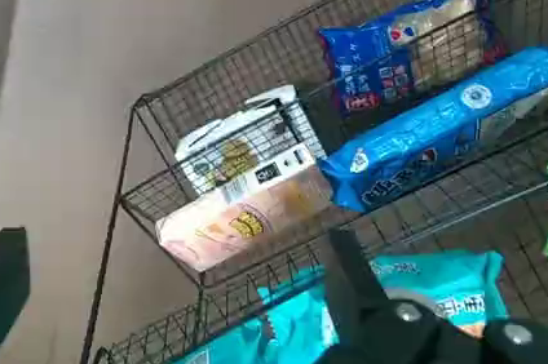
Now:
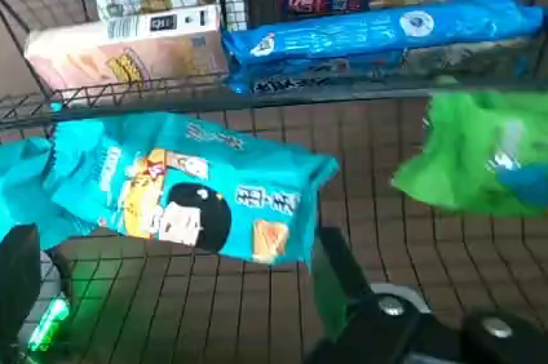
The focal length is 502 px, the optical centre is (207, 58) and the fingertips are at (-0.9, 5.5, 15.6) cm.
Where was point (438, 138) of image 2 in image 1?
out of view
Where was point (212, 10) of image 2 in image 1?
[303, 148]
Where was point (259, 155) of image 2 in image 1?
[435, 270]
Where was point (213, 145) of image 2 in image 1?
[396, 275]
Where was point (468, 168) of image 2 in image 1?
out of view
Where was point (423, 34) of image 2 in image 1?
[486, 103]
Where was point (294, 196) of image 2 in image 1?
[480, 295]
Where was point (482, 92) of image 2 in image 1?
out of view
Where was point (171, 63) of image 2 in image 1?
[284, 203]
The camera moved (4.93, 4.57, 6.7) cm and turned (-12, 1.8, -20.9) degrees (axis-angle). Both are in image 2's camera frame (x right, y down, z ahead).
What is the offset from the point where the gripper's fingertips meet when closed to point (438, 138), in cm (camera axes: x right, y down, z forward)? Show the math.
Match in image 1: out of view, so can't triangulate
Depth ≈ 19.0 cm
Right of the camera = (x - centre x) × depth / focal length = (438 - 207) × 19.0 / 502 = 8.7 cm
Down from the camera = (y - centre y) × depth / focal length = (138 - 58) × 19.0 / 502 = 3.0 cm
From the fingertips = (right, down, depth) - fingertips = (8.7, 3.0, 19.0) - (-0.9, 5.5, 15.6) = (9.6, -2.5, 3.4) cm
Is that point where the fingertips would close? no
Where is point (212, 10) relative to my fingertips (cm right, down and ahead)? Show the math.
Match in image 1: (303, 148)
Lens distortion: small
Without the rotation = (303, 148) rotated by (12, -1.8, 20.9) degrees = (267, 69)
Parallax in y = 69 - 10 = 59 px
Pixels from centre = 69 - 58 = 11 px
Depth = (focal length × move down - pixels from centre × move ahead) / parallax = (502 × 4.57 - 11 × 6.7) / 59 = (2294.14 - 73.7) / 59 = 2220.44 / 59 = 37.6 cm
Right of the camera = (x - centre x) × depth / focal length = (212 - 207) × 37.6 / 502 = 0.4 cm
Down from the camera = (y - centre y) × depth / focal length = (10 - 58) × 37.6 / 502 = -3.6 cm
From the fingertips = (right, down, depth) - fingertips = (0.4, -3.6, 37.6) - (-0.9, 5.5, 15.6) = (1.3, -9.1, 22.0) cm
Is that point where the fingertips would close? no
